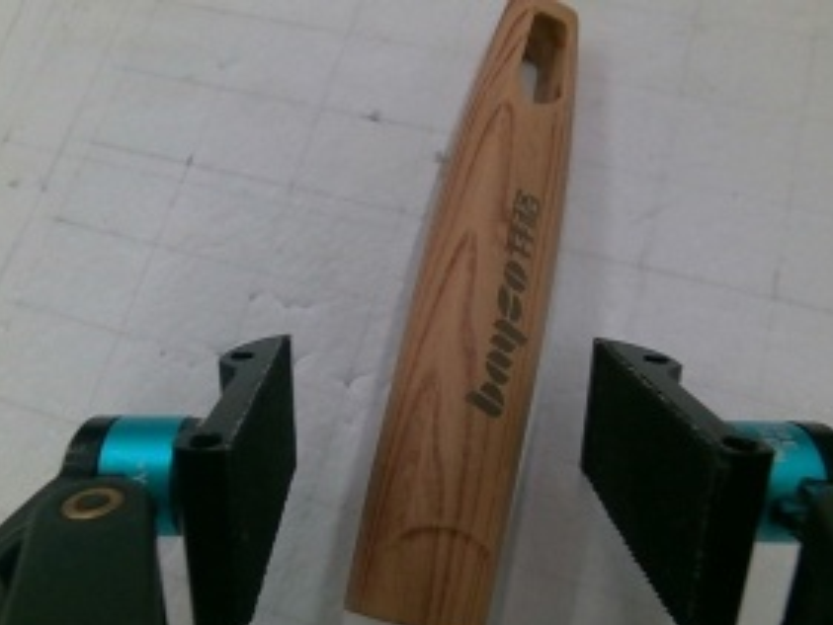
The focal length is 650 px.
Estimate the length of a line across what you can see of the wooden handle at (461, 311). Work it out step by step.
Actual span ~ 2.1 cm
Edge pixels: (413, 301), (541, 328)
Span in the image = sqrt((541 - 413)**2 + (328 - 301)**2) = 131 px
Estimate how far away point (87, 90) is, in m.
0.15
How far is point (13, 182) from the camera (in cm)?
14.1
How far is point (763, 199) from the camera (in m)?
0.12
